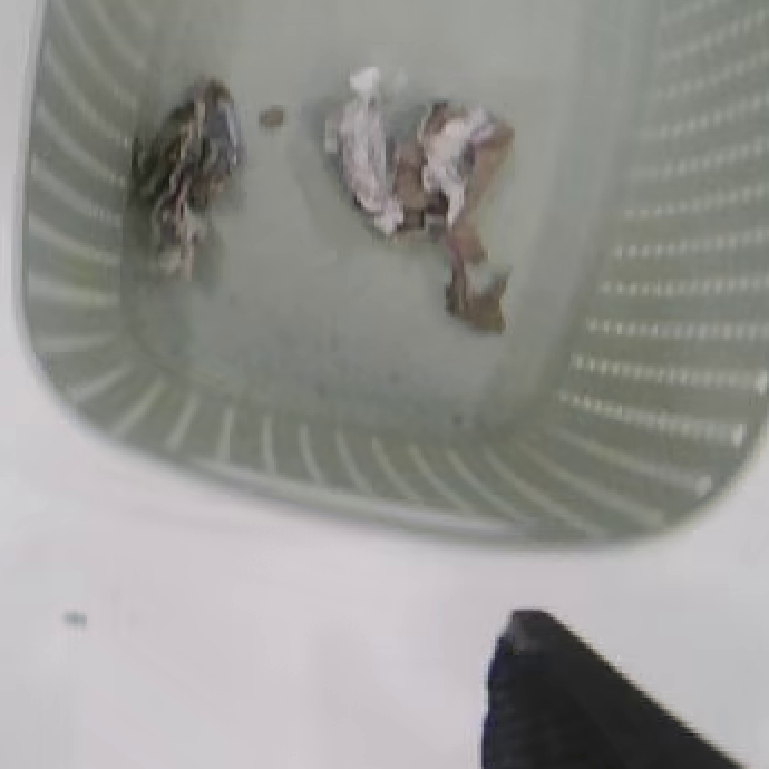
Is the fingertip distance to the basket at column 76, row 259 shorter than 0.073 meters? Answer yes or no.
No.

